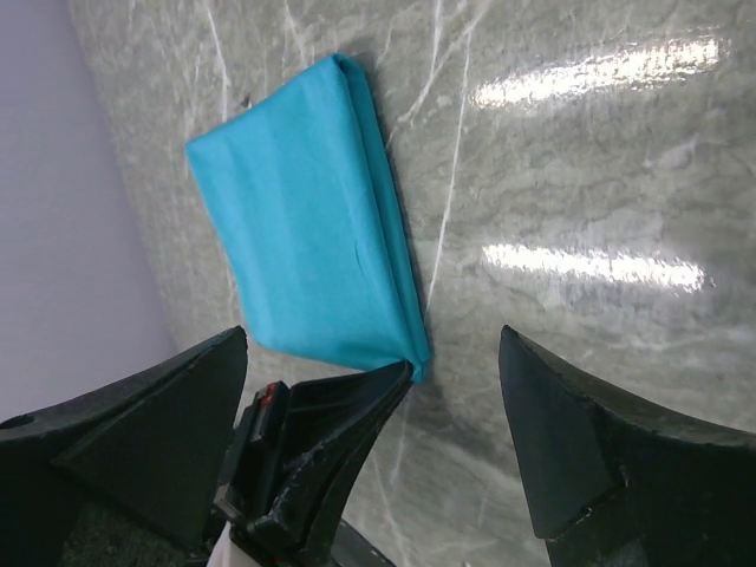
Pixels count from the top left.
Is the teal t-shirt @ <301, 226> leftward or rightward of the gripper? Left
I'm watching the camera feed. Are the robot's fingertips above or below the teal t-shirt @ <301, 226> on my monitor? Below
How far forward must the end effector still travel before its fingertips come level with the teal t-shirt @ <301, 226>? Around 15.3cm
